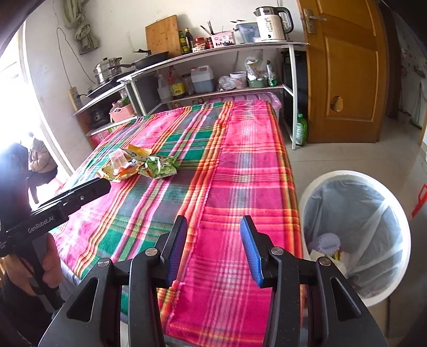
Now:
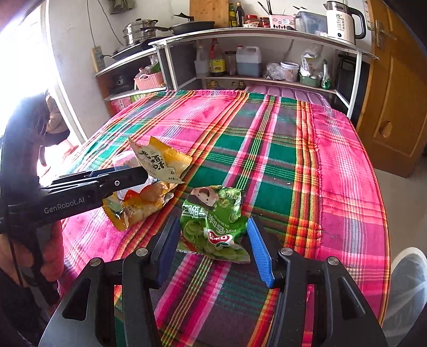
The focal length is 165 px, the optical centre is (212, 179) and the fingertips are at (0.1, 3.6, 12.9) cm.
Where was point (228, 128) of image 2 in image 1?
[174, 131]
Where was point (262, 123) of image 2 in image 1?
[195, 123]
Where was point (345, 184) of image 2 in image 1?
[243, 138]
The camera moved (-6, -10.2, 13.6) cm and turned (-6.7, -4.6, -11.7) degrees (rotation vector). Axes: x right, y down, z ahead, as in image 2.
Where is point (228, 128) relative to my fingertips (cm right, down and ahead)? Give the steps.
Same point in image 1: (174, 131)
Lens distortion: too large to triangulate
Depth by eye ≈ 25.5 cm
Right of the camera ≈ 2.6 cm
Down from the camera ≈ -8.3 cm
Offset = (right, down, depth) − fingertips = (2.6, -8.3, 25.5) − (0.1, 3.6, 12.9) = (2.5, -11.9, 12.6) cm
Between the fingers? no
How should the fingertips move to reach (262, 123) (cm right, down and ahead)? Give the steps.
Same point in image 1: (195, 123)
Lens distortion: too large to triangulate
Depth by eye ≈ 25.4 cm
Right of the camera ≈ 8.3 cm
Down from the camera ≈ -9.4 cm
Offset = (right, down, depth) − fingertips = (8.3, -9.4, 25.4) − (0.1, 3.6, 12.9) = (8.2, -13.0, 12.5) cm
Between the fingers? no
